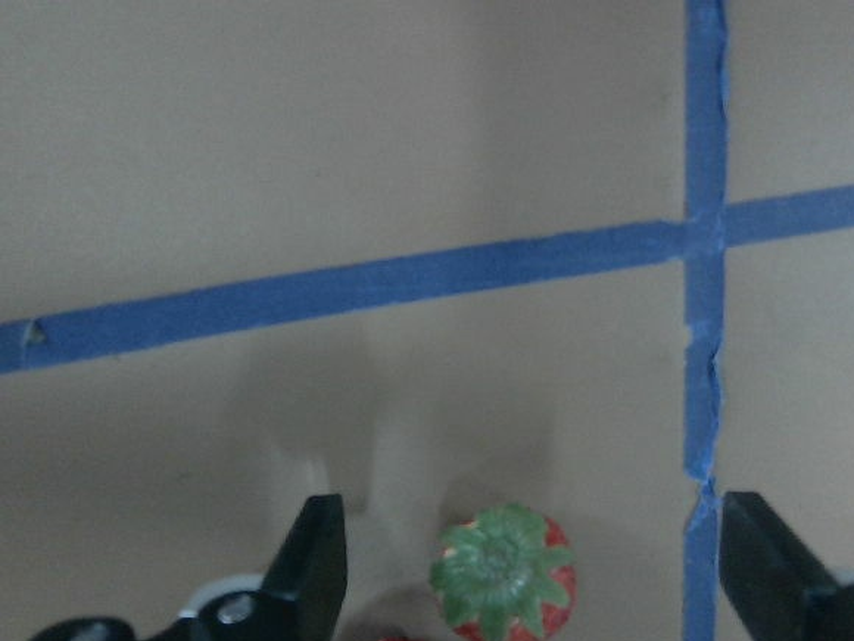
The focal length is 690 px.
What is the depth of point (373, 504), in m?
0.16
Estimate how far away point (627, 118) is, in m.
0.14
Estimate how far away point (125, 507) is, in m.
0.14
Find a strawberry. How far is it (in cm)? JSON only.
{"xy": [502, 578], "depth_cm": 14.1}
